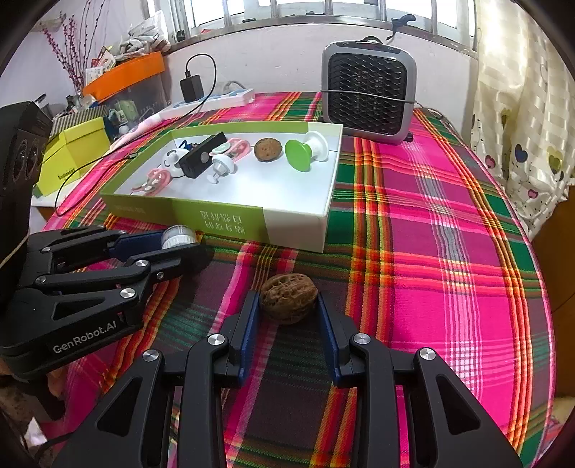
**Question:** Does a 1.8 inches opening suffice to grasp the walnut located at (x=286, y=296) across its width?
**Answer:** Yes.

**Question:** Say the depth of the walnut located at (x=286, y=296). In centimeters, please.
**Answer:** Around 10.7 centimeters.

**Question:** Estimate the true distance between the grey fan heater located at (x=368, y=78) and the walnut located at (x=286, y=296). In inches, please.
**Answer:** Around 9.6 inches.

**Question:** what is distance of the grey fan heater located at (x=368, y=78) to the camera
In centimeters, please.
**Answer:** Around 18.7 centimeters.

